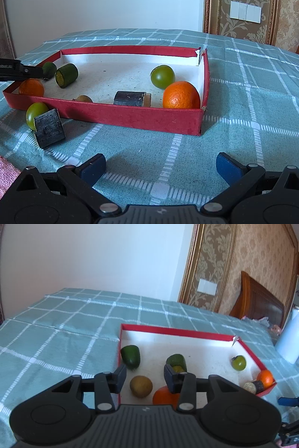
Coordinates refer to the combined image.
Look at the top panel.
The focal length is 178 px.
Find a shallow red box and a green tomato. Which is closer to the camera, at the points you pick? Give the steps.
Shallow red box: at (125, 119), depth ~ 18.2 cm
Green tomato: at (163, 76), depth ~ 23.9 cm
Compare the depths: 18.2 < 23.9
Closer: shallow red box
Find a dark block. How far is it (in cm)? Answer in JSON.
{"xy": [49, 128], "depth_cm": 15.7}
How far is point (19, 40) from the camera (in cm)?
82.6
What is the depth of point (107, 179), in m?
0.14
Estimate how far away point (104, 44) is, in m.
0.47
